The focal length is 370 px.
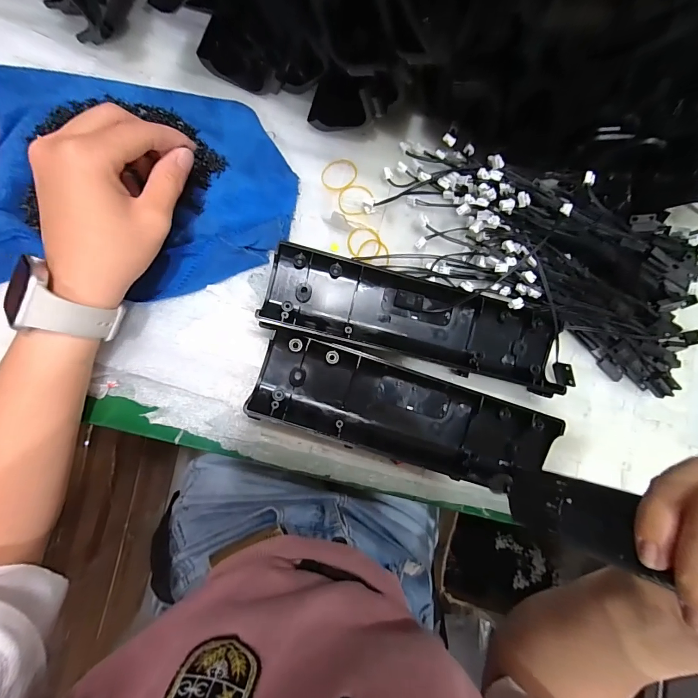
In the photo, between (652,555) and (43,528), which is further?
(43,528)

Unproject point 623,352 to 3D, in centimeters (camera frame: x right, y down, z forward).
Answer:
(23.7, 0.3, 32.2)

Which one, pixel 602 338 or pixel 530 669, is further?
pixel 602 338

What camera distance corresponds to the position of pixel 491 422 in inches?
12.11

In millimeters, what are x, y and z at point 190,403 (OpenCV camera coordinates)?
(-123, 43, 289)

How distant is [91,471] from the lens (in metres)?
0.57

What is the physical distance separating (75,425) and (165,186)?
0.18m

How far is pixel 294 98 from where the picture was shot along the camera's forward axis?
1.077ft

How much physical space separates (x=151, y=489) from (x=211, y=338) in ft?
2.20

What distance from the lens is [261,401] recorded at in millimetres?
291

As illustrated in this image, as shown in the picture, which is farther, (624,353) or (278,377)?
(624,353)

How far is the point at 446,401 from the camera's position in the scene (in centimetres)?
31.2

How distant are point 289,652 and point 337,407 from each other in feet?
0.52

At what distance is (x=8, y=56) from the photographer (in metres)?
0.29

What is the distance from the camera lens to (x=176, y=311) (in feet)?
0.96

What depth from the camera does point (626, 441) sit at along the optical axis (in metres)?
0.34

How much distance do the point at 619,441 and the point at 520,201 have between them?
0.23m

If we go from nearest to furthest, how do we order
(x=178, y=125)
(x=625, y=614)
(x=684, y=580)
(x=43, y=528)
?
(x=684, y=580), (x=625, y=614), (x=43, y=528), (x=178, y=125)

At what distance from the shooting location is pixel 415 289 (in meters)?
0.32

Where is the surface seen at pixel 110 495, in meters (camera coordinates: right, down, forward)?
(-0.403, 0.247, 0.629)

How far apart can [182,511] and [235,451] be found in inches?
9.12

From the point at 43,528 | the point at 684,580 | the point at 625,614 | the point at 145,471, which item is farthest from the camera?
the point at 145,471

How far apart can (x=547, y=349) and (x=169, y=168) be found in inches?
12.85
